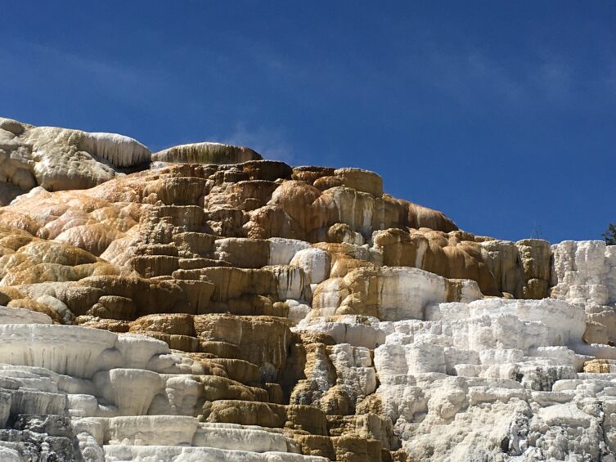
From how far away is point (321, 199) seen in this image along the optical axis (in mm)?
39763

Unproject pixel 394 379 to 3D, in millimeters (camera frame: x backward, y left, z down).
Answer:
(-26931, -2030, 3486)

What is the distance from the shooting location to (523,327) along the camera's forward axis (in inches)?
1173

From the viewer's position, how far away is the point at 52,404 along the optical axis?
18884mm

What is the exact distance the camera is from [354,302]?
3296 centimetres

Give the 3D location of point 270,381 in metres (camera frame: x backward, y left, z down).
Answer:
(-27.53, 0.90, 3.60)

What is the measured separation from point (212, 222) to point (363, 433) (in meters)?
14.6

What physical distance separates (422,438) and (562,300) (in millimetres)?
10652

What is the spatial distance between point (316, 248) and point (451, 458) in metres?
12.3

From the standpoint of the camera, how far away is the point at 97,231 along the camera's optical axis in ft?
121

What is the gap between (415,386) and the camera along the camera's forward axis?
26.5 meters

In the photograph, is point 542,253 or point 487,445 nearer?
point 487,445

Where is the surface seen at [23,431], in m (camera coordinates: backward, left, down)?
(-17.68, 4.35, 3.07)

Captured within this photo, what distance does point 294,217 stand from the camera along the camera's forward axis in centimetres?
3921

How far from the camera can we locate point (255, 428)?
21.9m

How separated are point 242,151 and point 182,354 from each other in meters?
24.0

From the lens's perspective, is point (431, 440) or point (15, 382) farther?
point (431, 440)

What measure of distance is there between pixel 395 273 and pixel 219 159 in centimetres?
1614

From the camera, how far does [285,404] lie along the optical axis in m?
26.5

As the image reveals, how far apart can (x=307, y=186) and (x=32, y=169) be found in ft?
35.8

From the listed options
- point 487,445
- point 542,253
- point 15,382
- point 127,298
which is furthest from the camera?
point 542,253

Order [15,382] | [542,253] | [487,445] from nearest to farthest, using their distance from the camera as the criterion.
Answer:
[15,382]
[487,445]
[542,253]

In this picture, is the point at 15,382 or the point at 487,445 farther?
the point at 487,445
